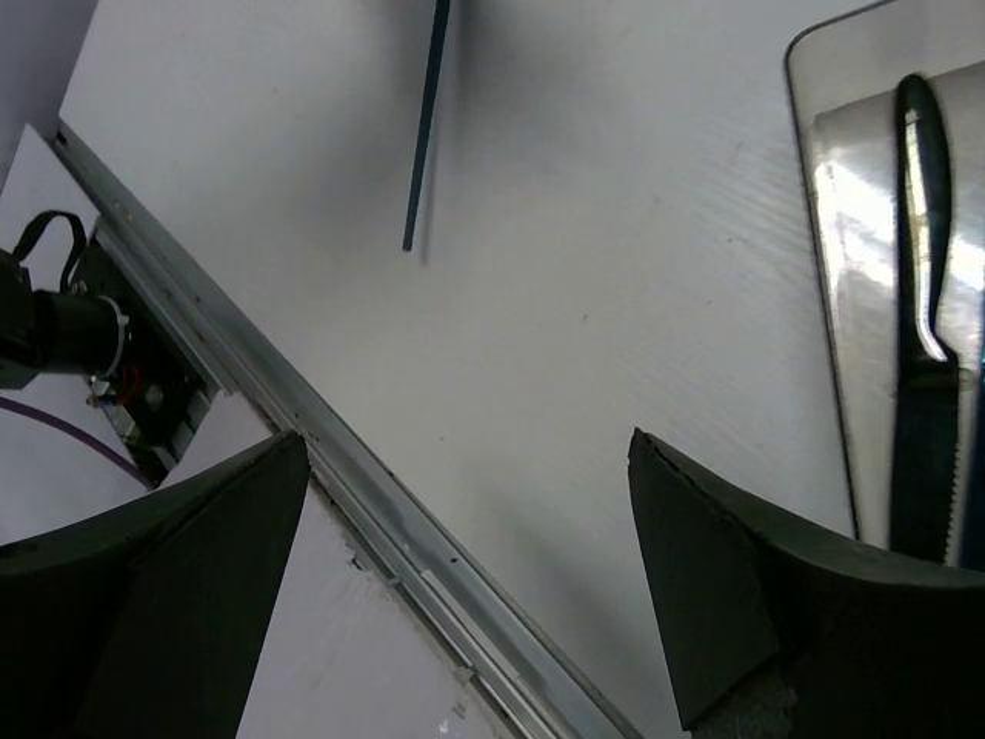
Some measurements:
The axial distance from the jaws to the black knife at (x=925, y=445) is 3.6 centimeters.
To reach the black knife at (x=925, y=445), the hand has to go right.
